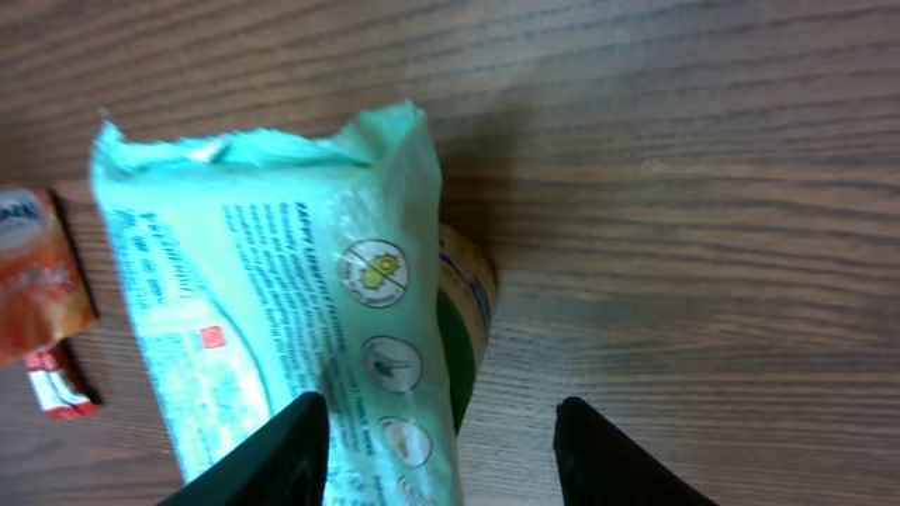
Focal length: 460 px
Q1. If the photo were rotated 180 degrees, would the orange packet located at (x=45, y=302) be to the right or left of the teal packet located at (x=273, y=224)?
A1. Right

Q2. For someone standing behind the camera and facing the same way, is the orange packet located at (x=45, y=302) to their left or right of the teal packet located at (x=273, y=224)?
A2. Left

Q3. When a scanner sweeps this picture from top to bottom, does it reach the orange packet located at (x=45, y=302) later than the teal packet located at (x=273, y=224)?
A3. Yes

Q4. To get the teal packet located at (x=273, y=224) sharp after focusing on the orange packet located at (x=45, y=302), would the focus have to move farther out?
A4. No

